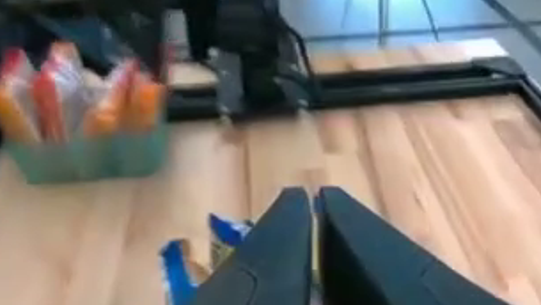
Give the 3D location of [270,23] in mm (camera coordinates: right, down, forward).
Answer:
(0, -166, 730)

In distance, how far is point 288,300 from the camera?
0.212 ft

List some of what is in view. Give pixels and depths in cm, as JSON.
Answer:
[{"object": "green bin", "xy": [94, 158], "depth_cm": 68.6}]

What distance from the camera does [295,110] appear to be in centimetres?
79.4

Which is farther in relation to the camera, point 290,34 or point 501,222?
point 290,34

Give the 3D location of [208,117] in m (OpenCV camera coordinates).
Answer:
(-0.088, -0.050, 0.810)

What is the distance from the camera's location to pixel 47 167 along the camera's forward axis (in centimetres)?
68.8

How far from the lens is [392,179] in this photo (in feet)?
2.23

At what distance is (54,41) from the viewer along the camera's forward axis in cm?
72.3

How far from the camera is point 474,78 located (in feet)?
2.74

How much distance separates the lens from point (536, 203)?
63.4cm

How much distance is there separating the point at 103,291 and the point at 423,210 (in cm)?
34.3

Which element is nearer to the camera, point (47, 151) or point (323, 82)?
point (47, 151)

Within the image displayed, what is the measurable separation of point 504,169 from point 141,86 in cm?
43.7

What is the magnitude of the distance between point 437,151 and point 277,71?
239 millimetres

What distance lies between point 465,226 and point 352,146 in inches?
7.20

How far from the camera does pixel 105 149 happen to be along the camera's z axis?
0.68 metres

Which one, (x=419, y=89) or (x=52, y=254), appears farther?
(x=419, y=89)
